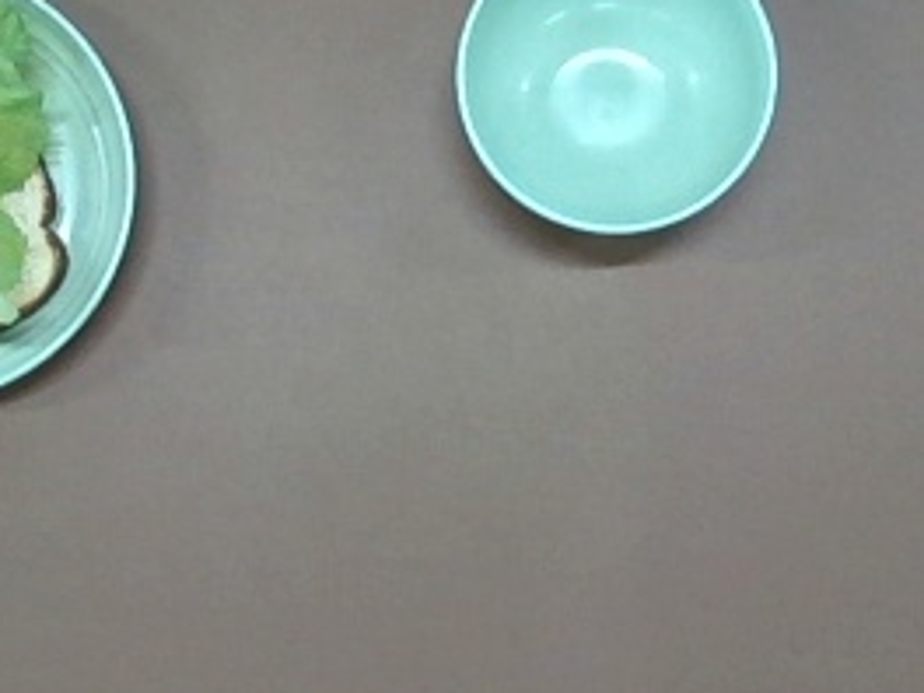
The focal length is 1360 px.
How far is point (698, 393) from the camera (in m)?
0.620
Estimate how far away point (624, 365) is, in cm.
62.0
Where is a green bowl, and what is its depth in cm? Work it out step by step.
Location: (614, 61)
Opposite edges: (456, 75), (775, 75)
Apparent size = 775 - 456 = 319 px
True size ~ 13.5 cm
Depth = focal length * true size / apparent size = 1360 * 13.5 / 319 = 57.6 cm
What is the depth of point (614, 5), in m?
0.600
